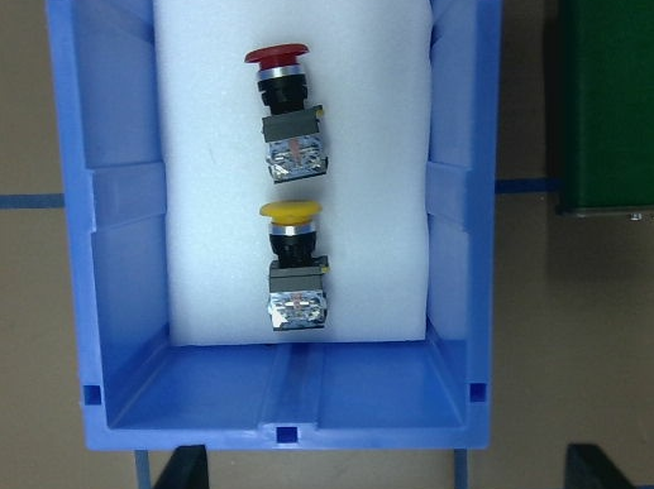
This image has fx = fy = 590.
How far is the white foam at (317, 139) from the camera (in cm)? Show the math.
Real size ≈ 16.9 cm
Edge pixels: (164, 143), (428, 137)
Size in pixels = √((428 - 164)² + (143 - 137)²) = 264 px
Depth = focal length × real size / size in pixels = 590 × 16.9 / 264 = 37.8 cm
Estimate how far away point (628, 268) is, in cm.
42.6
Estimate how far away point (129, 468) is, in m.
0.44
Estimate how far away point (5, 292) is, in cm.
41.9
